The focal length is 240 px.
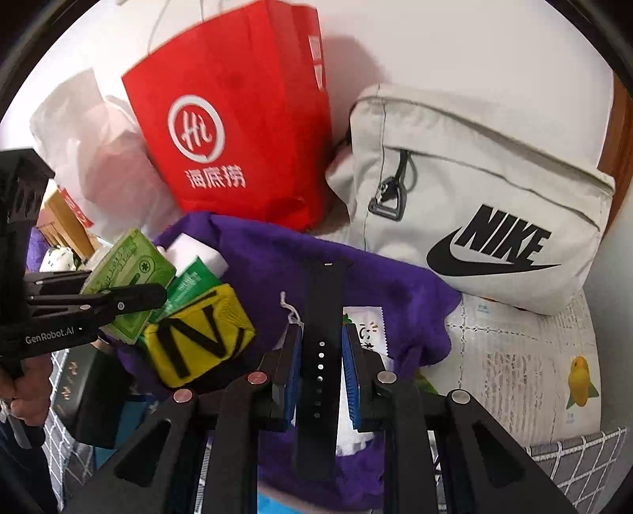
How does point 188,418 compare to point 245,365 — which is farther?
point 245,365

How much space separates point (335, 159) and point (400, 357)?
219mm

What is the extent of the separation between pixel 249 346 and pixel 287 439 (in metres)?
0.092

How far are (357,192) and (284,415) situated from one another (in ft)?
0.693

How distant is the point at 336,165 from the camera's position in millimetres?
250

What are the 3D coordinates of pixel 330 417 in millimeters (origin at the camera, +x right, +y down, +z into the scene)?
(4, 72, 102)

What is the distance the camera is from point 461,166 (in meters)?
0.163

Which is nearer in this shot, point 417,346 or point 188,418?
point 188,418

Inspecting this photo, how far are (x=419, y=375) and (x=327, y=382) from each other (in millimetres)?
114

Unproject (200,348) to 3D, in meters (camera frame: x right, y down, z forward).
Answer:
(-0.110, 0.072, 0.193)

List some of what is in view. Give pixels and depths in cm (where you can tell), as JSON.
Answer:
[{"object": "black watch strap", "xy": [323, 316], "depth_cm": 12.8}, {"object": "patterned bed cover", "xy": [534, 356]}, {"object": "yellow cloth cube", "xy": [198, 336], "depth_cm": 19.7}, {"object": "purple cloth", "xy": [380, 289], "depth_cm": 22.6}, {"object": "red paper bag", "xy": [241, 138], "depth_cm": 20.7}, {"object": "grey Nike backpack", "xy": [475, 206], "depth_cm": 16.8}]

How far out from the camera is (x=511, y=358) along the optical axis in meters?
0.173

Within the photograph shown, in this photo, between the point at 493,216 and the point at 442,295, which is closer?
the point at 493,216

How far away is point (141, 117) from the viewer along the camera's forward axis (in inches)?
7.97

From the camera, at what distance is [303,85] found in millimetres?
187

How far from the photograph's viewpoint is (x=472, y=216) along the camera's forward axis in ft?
0.562

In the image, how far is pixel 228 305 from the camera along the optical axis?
0.211 meters

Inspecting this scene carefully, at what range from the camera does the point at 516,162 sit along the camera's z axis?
0.474 ft
